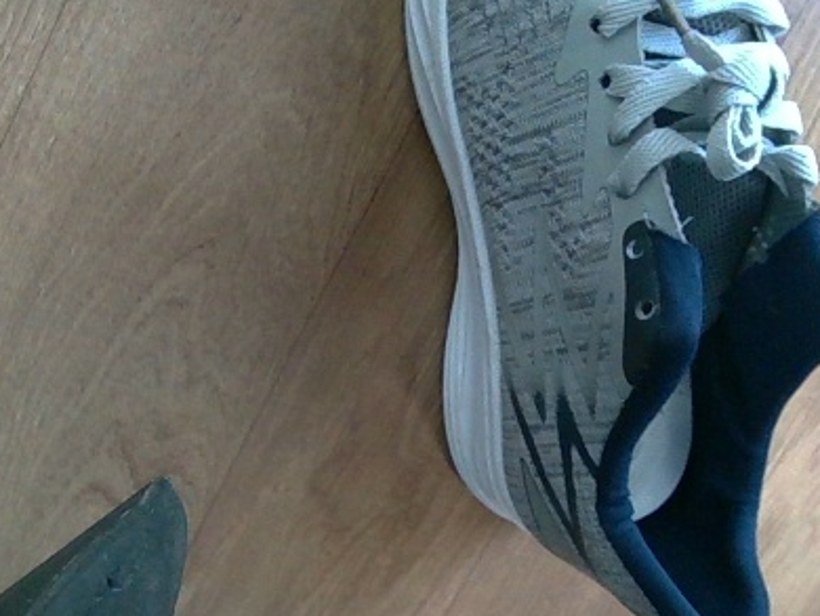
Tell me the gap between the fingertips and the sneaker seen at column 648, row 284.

10.3cm

